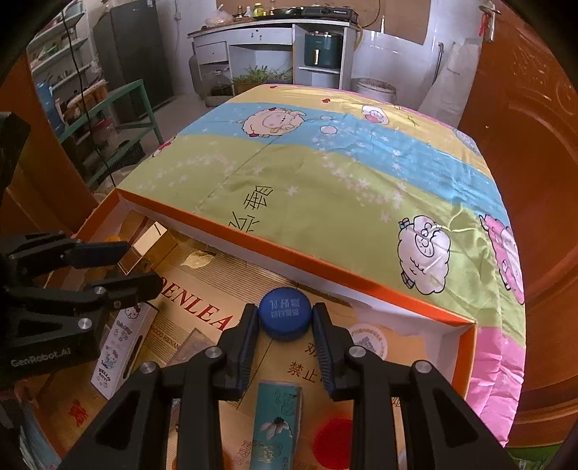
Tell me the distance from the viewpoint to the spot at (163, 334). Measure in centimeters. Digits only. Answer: 12.2
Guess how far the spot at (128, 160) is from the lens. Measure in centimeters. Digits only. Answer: 112.3
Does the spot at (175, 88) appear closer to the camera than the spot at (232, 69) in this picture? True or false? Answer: false
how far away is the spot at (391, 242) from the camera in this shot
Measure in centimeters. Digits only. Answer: 15.8
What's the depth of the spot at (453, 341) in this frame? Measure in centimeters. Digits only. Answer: 9.8
